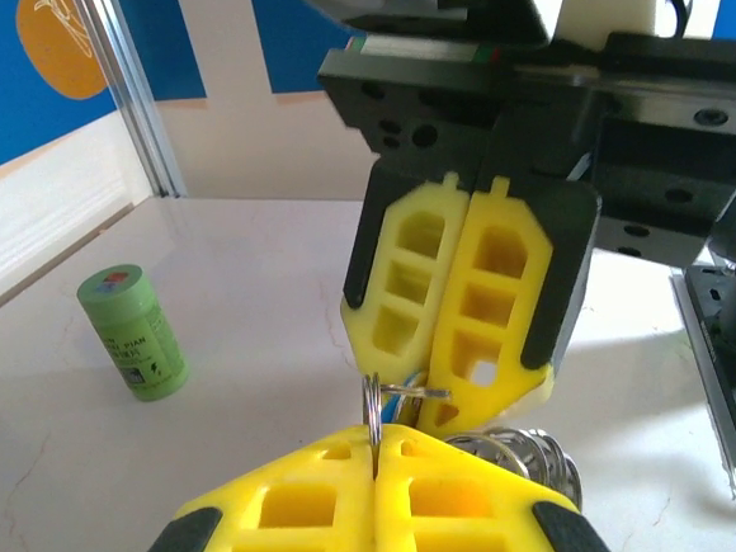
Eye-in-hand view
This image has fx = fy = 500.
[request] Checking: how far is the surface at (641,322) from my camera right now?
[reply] 0.414 metres, roughly.
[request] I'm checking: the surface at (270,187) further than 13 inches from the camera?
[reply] yes
